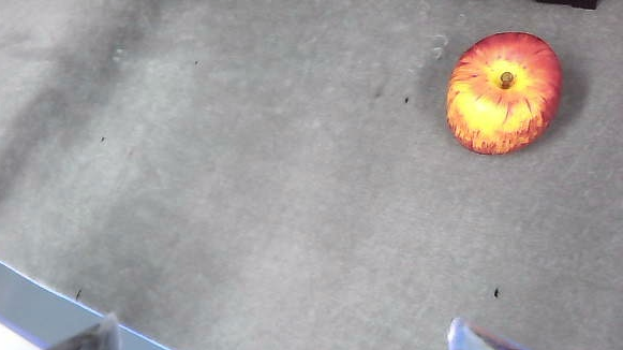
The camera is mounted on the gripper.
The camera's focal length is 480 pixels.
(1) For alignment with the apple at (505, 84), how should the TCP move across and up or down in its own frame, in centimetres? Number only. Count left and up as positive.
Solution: [-13.4, 5.3]
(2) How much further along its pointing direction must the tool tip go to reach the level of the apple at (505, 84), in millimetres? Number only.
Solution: 197
